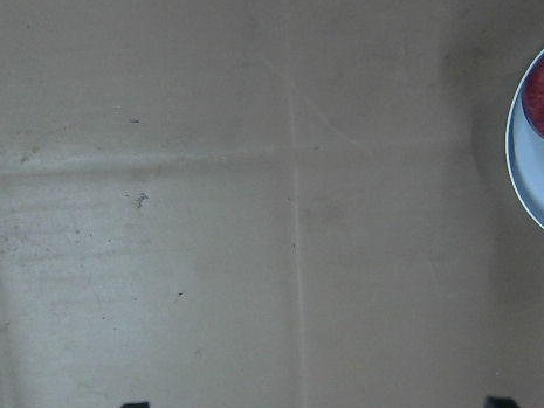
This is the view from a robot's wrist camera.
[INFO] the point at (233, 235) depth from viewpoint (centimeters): 42.8
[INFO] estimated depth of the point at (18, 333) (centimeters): 44.3
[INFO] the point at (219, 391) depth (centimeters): 45.1
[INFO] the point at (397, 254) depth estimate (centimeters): 43.0
